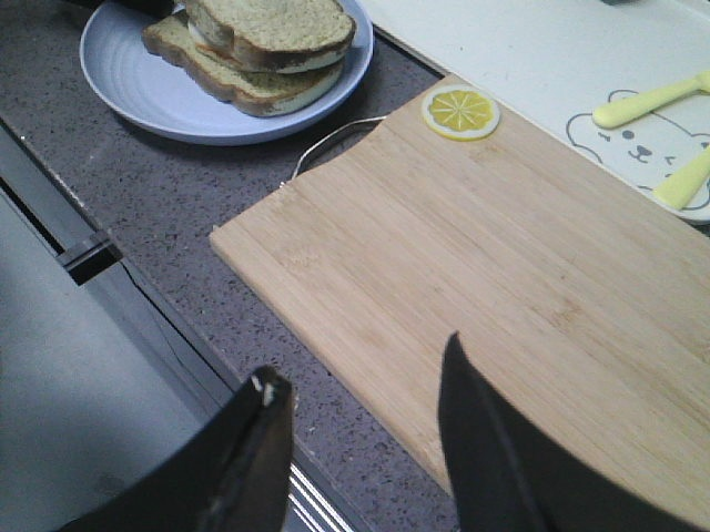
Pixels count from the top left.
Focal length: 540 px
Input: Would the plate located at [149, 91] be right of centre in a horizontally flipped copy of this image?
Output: yes
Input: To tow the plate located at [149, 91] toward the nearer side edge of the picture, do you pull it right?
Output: no
